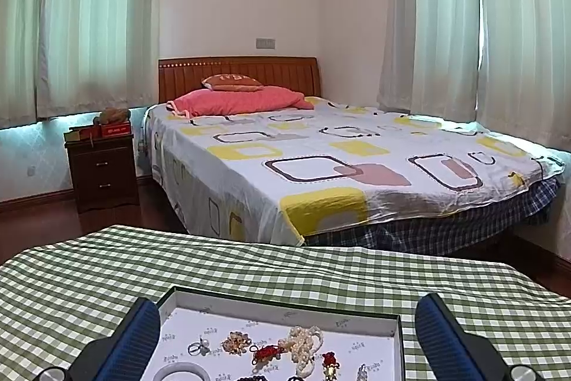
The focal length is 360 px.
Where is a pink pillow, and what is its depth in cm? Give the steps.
Position in the image: (271, 97)
Edges: (166, 104), (303, 97)
Size in the image = sqrt((303 - 166)^2 + (104 - 97)^2) = 137 px
Actual size: about 94.3 cm
Depth = focal length * actual size / size in the image = 360 * 94.3 / 137 = 247.8 cm
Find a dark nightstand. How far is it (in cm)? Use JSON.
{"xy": [100, 164], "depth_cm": 209.8}
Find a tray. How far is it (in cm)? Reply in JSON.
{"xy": [360, 338], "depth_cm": 45.9}
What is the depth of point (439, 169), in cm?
111.6
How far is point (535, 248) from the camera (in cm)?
151.1
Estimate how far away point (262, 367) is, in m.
0.412
